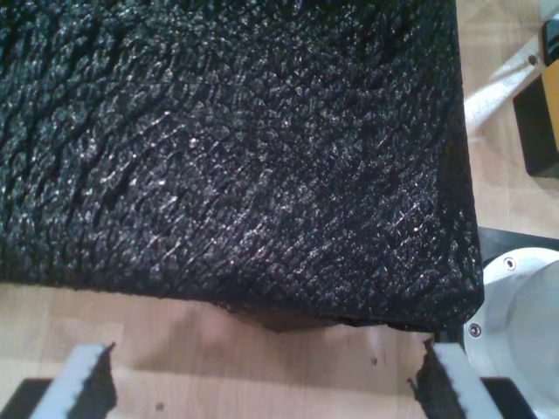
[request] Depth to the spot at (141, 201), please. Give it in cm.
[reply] 23.4 centimetres
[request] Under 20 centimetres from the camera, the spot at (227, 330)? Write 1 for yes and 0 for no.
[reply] 0
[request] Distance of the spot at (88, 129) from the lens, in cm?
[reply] 24.2 centimetres
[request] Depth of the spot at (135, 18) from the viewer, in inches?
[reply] 10.8 inches
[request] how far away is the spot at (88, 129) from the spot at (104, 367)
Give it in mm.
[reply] 148 millimetres
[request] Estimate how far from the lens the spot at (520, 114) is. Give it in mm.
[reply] 409 millimetres
